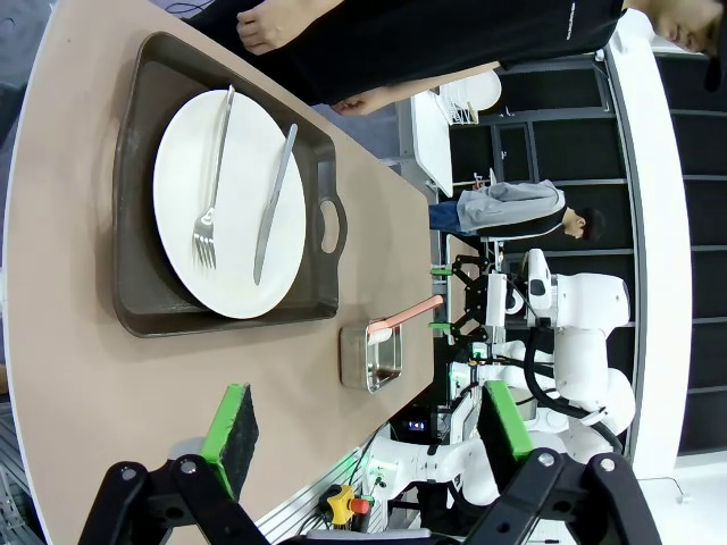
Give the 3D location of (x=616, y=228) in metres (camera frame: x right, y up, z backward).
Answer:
(2.644, 0.521, -3.733)

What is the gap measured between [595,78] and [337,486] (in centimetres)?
483.0

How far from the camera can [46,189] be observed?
0.808ft

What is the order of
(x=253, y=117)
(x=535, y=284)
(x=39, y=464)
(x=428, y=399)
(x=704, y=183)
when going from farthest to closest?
1. (x=704, y=183)
2. (x=428, y=399)
3. (x=535, y=284)
4. (x=253, y=117)
5. (x=39, y=464)

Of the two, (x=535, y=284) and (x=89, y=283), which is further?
(x=535, y=284)

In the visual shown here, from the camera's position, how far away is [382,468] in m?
1.10

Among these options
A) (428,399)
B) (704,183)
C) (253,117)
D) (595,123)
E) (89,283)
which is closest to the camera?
(89,283)

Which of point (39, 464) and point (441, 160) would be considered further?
point (441, 160)

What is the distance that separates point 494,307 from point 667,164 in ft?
13.51

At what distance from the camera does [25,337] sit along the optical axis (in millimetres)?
229

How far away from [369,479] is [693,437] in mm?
4090

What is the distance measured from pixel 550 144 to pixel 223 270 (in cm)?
448.3

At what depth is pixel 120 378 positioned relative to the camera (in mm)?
311

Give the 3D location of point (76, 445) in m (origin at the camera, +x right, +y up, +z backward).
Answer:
(-0.232, -0.136, -0.259)

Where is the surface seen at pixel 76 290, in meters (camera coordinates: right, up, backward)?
(-0.229, -0.009, -0.276)

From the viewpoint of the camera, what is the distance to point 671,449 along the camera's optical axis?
3123 millimetres

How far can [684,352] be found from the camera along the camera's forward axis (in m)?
3.15

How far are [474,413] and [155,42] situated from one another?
2779mm

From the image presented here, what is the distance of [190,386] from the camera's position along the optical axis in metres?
0.39

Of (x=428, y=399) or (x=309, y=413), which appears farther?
(x=428, y=399)

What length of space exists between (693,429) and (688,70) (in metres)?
3.86

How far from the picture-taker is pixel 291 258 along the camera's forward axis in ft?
1.75

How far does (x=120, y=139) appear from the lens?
302mm
